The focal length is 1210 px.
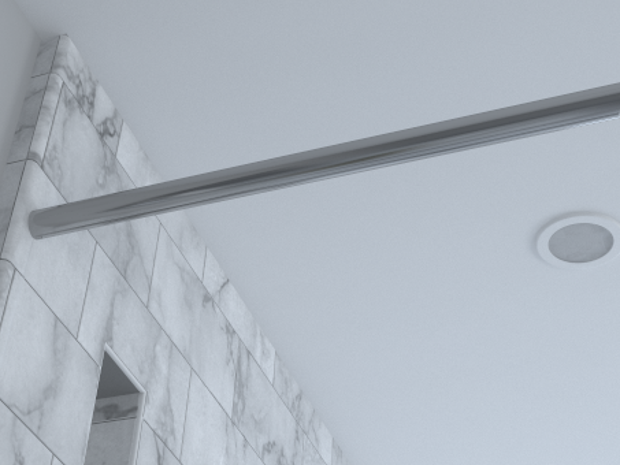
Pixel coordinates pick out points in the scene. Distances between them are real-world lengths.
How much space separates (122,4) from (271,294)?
4465 millimetres

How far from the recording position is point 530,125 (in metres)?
1.31

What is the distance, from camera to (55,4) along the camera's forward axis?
1642 millimetres

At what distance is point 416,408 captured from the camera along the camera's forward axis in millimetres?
5859

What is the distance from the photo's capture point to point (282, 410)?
19.2 ft

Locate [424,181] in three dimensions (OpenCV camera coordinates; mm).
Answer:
(555, -251, 5918)

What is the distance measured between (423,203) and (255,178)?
179 inches

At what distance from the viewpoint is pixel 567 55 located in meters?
1.68

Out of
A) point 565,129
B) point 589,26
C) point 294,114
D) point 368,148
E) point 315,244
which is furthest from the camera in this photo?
point 315,244

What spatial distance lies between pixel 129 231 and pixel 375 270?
123 cm

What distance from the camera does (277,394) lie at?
589 cm

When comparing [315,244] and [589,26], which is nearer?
[589,26]

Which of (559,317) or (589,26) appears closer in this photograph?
(589,26)

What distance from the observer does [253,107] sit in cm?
178

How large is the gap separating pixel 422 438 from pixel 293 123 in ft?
13.9

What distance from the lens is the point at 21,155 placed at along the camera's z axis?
60.7 inches

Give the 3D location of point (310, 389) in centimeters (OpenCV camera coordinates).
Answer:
(0, 76, 599)

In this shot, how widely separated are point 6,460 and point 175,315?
3.64ft

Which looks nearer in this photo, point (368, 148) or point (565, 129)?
point (368, 148)

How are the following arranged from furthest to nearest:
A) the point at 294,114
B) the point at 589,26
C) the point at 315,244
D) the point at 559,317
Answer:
1. the point at 315,244
2. the point at 559,317
3. the point at 294,114
4. the point at 589,26

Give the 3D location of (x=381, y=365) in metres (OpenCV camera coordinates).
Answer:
(0.34, 0.64, 5.90)

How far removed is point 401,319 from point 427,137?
15.0 ft

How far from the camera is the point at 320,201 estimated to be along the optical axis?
6.05 m
